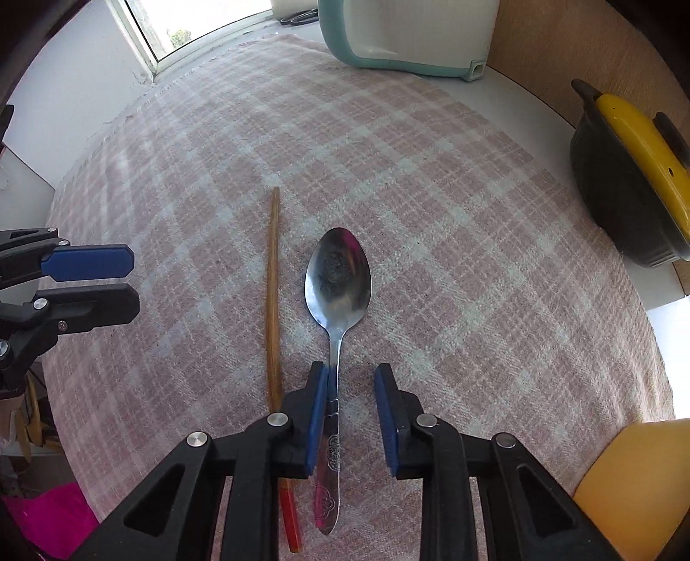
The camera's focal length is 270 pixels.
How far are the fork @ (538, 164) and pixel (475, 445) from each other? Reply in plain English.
I don't see any fork in this image.
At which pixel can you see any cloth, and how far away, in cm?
(431, 181), 15.5 centimeters
